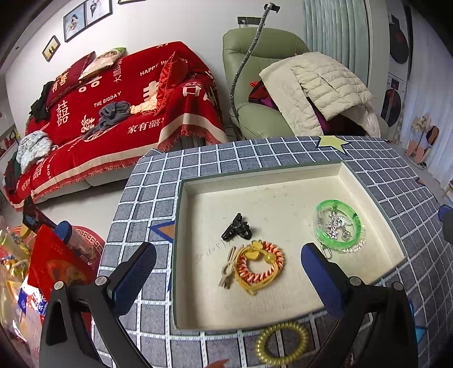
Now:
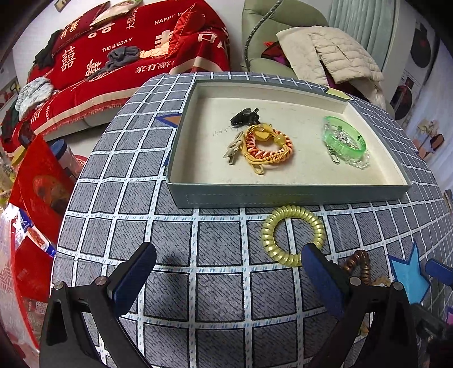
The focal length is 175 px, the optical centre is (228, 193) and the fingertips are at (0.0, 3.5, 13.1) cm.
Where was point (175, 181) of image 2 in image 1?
[181, 324]
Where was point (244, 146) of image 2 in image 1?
[236, 272]
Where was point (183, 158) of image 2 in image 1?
[183, 291]
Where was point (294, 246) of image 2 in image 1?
[283, 350]
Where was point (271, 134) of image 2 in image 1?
[262, 252]
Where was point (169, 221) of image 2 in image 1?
[182, 340]
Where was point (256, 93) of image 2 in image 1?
[247, 182]
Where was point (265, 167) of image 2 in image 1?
[257, 288]
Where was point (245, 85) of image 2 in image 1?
[234, 176]
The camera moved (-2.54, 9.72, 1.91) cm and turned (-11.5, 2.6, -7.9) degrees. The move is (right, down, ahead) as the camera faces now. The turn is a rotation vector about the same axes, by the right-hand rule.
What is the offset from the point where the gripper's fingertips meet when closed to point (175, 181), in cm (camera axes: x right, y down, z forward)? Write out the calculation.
In image 1: (181, 324)
Lens distortion: too large to triangulate
Estimated depth ≈ 13.8 cm
Right of the camera = (x - centre x) · depth / focal length = (175 - 228) · 13.8 / 175 = -4.2 cm
Down from the camera = (y - centre y) · depth / focal length = (181 - 193) · 13.8 / 175 = -0.9 cm
Offset = (right, down, depth) - fingertips = (-4.2, -0.9, 13.8) - (0.0, 3.5, 13.1) = (-4.2, -4.4, 0.7) cm
Would closing now pinch that exact spot? no
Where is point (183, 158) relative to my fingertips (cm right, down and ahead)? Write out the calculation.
In image 1: (183, 291)
Lens distortion: too large to triangulate
Estimated depth ≈ 16.5 cm
Right of the camera ≈ -4.5 cm
Down from the camera ≈ -3.5 cm
Offset = (right, down, depth) - fingertips = (-4.5, -3.5, 16.5) - (0.0, 3.5, 13.1) = (-4.5, -7.0, 3.4) cm
Would closing now pinch that exact spot? no
